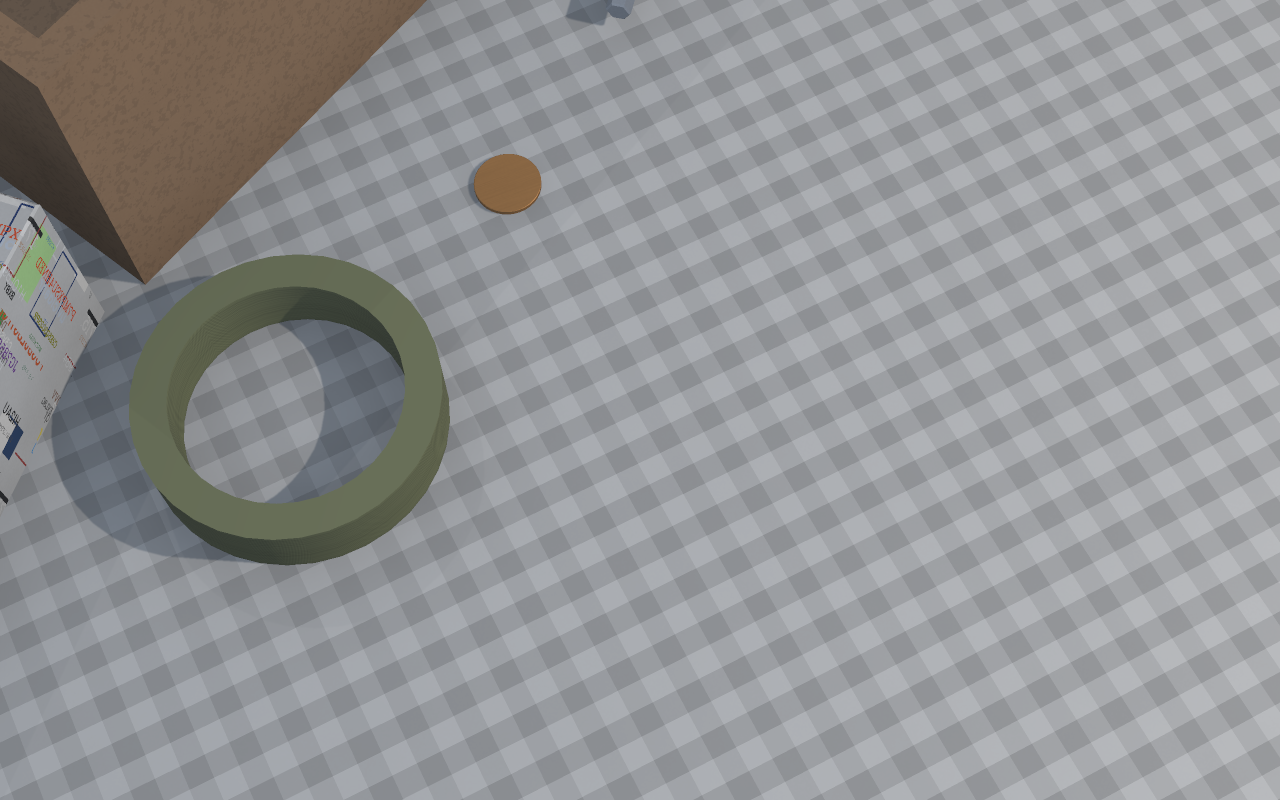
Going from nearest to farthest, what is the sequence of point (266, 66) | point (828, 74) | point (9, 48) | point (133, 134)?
point (9, 48) → point (133, 134) → point (266, 66) → point (828, 74)

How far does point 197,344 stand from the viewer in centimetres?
60.1

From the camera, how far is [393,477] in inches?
22.58

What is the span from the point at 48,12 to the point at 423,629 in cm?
27.6

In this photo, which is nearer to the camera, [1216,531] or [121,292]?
[1216,531]

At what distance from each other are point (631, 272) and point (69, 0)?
0.770ft

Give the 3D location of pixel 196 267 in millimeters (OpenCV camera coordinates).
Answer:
(-152, -46, 632)

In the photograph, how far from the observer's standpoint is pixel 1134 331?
0.62 m

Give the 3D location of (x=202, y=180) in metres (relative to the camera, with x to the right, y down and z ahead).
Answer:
(-0.148, -0.074, 0.621)

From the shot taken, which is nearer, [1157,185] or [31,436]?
[31,436]

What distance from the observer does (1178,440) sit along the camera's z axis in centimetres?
60.3

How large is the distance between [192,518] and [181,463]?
1.9 cm

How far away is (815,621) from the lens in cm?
57.9

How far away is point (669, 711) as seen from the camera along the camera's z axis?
567 mm

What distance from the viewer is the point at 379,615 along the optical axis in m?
0.58

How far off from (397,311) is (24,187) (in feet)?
0.48

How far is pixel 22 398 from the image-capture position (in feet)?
1.92

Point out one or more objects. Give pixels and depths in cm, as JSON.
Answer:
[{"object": "coin", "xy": [507, 184], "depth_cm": 64.2}]
